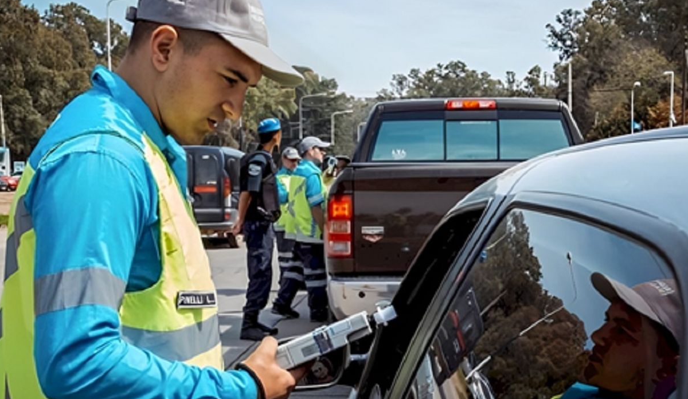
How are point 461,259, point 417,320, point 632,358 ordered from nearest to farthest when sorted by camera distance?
point 632,358 < point 461,259 < point 417,320

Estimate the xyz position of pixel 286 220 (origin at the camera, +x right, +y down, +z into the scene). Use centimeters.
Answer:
(-58, 22, 800)

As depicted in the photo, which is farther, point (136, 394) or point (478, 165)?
point (478, 165)

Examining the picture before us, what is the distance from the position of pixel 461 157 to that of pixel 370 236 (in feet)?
6.69

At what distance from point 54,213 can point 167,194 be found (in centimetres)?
27

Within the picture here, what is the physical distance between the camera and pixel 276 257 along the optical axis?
15.2 metres

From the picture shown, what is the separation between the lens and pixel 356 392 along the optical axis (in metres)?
2.44

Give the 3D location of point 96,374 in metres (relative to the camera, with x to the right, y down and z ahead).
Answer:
(-0.43, 0.30, 1.37)

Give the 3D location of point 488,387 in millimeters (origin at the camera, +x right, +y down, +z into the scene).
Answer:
(265, 344, 1436)

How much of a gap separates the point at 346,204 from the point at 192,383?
4.17m

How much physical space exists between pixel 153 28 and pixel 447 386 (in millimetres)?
982

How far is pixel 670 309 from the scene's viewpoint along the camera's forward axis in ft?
2.99

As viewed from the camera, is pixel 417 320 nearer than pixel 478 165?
Yes

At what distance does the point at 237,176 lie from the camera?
1807cm

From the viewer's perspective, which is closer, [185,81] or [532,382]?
[532,382]

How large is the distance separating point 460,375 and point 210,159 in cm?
1497

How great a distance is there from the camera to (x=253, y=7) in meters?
1.75

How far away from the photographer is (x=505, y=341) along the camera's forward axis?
148 cm

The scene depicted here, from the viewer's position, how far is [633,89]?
62.4m

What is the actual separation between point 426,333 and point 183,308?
2.14ft

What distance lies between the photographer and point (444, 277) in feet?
6.74

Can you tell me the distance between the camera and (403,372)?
6.66ft

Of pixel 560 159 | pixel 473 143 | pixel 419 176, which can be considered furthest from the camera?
pixel 473 143
